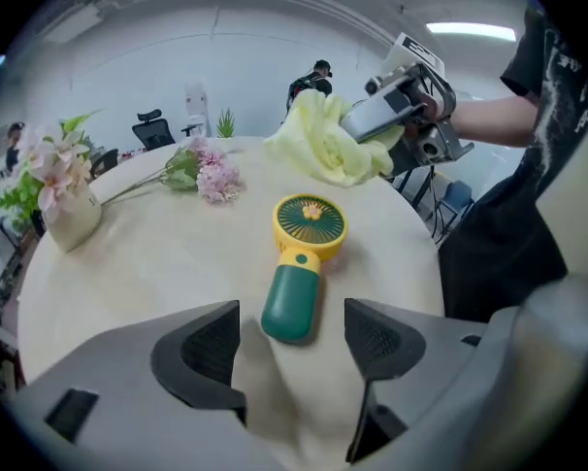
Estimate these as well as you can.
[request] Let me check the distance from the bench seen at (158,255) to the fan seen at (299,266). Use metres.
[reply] 0.161 m
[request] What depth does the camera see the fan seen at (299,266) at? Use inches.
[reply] 4.5 in
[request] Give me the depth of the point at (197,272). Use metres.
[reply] 0.131 m
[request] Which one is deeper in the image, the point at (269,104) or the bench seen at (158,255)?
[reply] the point at (269,104)
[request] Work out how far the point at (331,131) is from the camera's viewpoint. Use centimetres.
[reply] 9.7 cm
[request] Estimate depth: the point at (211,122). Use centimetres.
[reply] 180.5 cm
